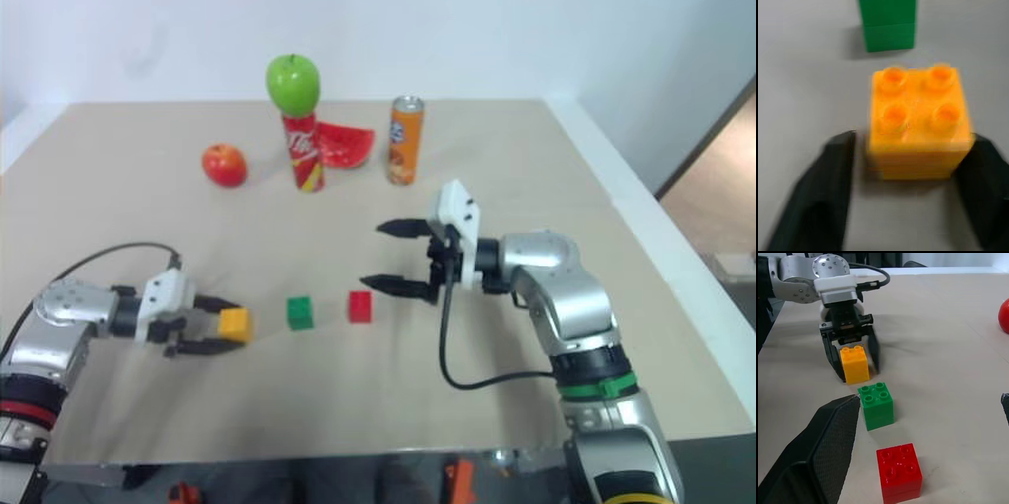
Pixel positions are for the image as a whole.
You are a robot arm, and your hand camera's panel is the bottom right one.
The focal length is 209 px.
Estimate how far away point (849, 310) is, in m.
0.294
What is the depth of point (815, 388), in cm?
28.0
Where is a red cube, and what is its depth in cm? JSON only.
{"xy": [899, 472], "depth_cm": 16.8}
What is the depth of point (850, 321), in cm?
29.3
